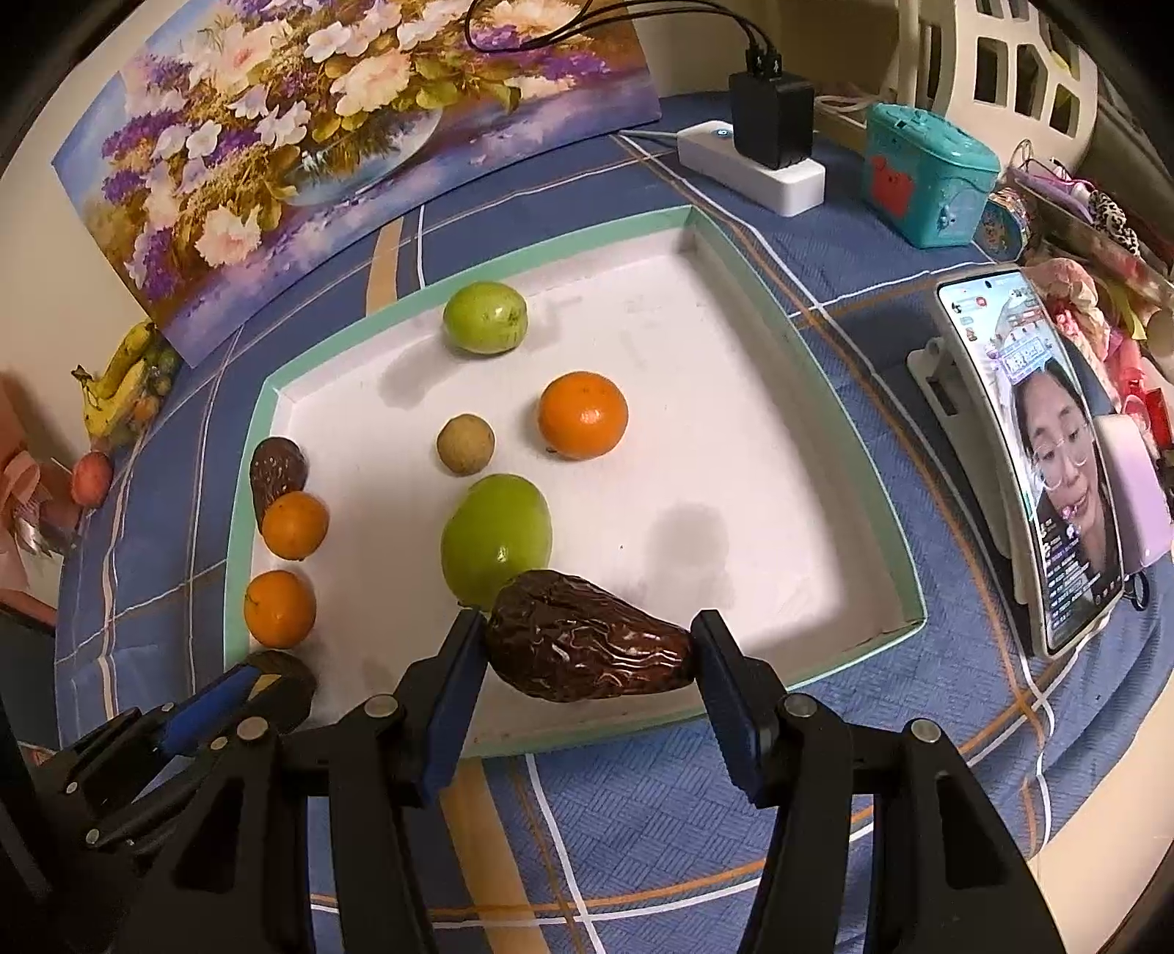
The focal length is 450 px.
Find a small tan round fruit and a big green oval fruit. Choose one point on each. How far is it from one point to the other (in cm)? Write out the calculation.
Small tan round fruit: at (464, 442), depth: about 18.3 cm
Big green oval fruit: at (495, 541), depth: about 14.5 cm
Difference in the image plane: about 4.4 cm
Depth difference = 18.3 - 14.5 = 3.8 cm
Total distance = sqrt(difference in the image plane^2 + depth difference^2) = sqrt(4.4^2 + 3.8^2) = 5.8 cm
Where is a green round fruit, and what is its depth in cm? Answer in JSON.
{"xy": [485, 318], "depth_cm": 19.9}
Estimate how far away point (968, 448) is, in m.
0.14
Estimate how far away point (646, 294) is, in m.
0.22
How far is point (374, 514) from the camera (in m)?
0.20
